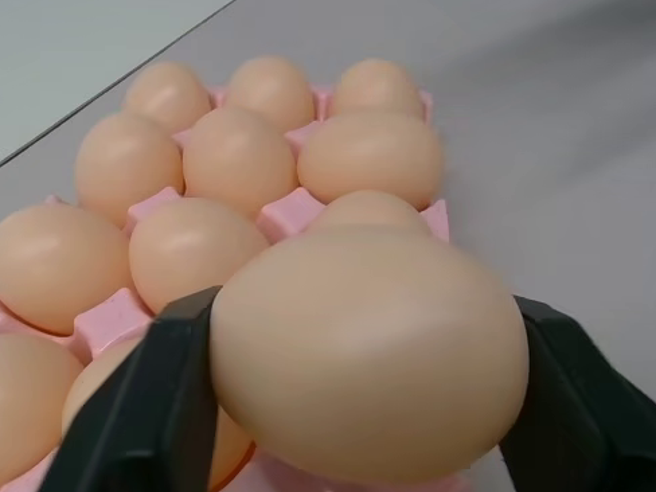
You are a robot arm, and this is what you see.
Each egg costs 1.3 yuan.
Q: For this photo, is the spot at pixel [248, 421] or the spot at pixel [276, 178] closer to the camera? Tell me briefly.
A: The spot at pixel [248, 421], I think.
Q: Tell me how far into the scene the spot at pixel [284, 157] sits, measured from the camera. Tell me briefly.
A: Somewhere near 183 millimetres.
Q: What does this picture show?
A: A dark gripper is holding an egg above a pink tray filled with more eggs on a grey surface.
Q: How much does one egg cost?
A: 1.3 yuan
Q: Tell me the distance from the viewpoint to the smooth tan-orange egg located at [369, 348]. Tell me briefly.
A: 70 millimetres, roughly.
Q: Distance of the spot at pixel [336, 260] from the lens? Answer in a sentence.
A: That's 78 millimetres.
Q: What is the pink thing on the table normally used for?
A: It is normally used to hold eggs in place so they don't roll around or break.
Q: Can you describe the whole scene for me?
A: Two black gripper fingers hold a light brown egg close to the camera. Behind and below it, more eggs of a similar colour sit in rows in a pink tray. The tray rests on a plain grey surface, with a paler area beyond a dark line in the upper left corner.
